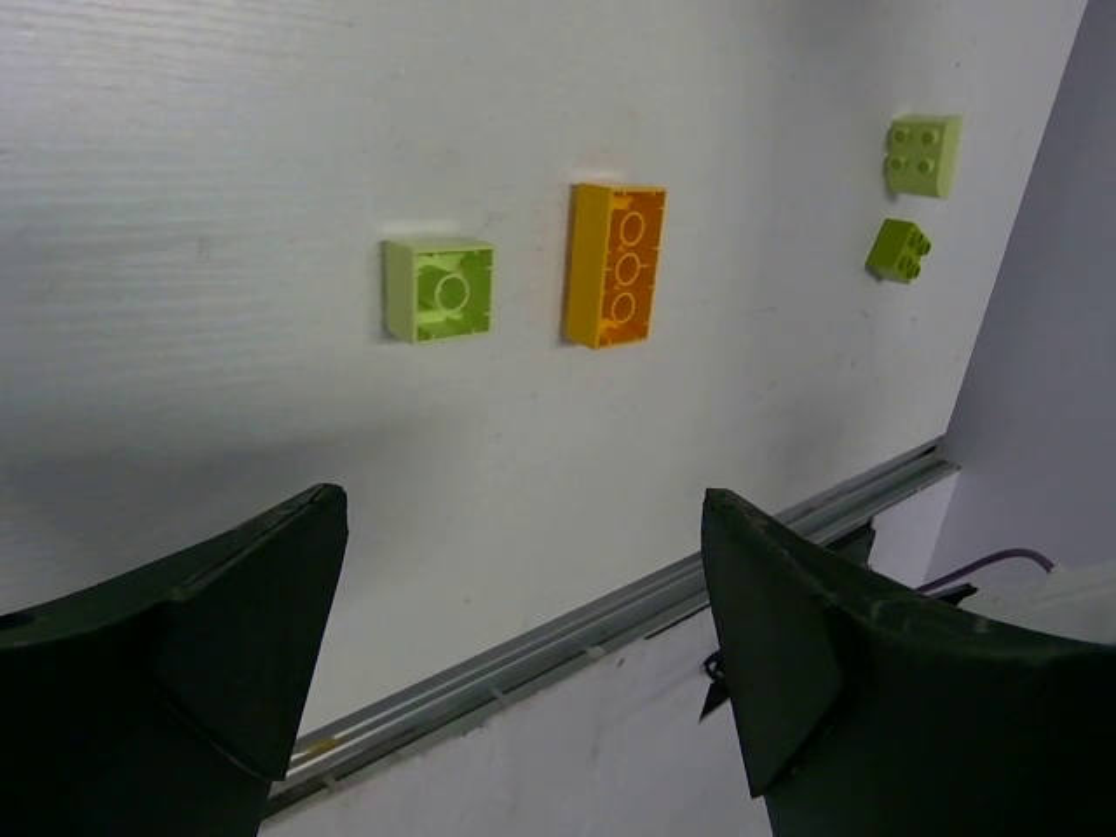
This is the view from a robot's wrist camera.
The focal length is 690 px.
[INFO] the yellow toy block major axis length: 0.06 m.
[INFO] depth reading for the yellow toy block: 0.27 m.
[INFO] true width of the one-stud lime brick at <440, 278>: 0.04 m.
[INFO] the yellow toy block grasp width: 0.04 m.
